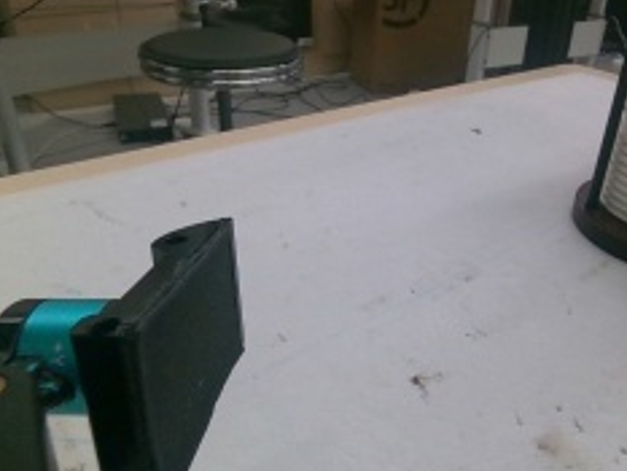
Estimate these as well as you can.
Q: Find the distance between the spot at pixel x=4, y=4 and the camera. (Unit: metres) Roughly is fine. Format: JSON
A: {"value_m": 2.01}
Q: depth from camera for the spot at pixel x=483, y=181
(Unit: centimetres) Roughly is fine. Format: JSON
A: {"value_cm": 37}
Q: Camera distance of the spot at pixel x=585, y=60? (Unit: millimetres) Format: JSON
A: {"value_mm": 2593}
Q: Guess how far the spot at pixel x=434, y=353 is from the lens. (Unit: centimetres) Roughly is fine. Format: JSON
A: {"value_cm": 23}
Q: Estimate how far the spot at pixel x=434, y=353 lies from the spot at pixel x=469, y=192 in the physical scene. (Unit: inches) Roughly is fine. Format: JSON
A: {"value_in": 6}
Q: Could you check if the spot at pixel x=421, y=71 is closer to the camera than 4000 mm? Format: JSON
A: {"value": true}
